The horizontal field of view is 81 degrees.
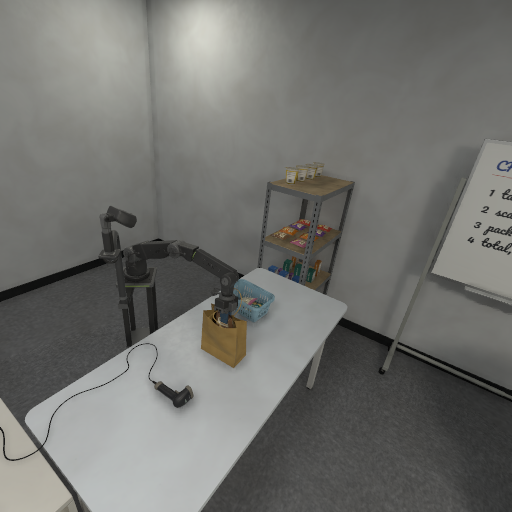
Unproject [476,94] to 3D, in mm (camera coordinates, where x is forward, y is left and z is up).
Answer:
(1802, -1342, 983)

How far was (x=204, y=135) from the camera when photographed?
3.011 m

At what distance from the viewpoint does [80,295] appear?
2.884 metres

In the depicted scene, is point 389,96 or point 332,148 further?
point 332,148

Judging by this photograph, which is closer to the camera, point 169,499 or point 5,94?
point 169,499

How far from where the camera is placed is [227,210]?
317.5 centimetres

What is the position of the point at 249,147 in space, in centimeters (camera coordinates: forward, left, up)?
(277.5, 6.1, 101.7)

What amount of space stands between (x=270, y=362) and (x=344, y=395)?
3.589 ft

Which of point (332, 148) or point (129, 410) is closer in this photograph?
point (129, 410)

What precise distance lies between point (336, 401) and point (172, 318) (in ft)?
5.070

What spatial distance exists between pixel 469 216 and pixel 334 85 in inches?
51.95

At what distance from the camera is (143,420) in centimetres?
108.6

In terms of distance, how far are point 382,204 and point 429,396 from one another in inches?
58.98

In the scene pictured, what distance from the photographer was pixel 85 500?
33.85 inches

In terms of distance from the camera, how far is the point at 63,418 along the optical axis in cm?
106.4

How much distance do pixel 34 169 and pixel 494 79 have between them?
3439mm

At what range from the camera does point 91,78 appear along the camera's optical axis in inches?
106.12

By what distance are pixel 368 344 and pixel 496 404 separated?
3.167 feet

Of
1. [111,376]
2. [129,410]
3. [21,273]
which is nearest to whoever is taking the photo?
[129,410]

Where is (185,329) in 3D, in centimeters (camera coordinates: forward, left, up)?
(153.3, 36.5, -38.1)

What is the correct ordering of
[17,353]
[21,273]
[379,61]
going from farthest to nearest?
[21,273] > [17,353] > [379,61]

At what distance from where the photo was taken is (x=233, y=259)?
11.051 ft

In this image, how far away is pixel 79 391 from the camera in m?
1.163
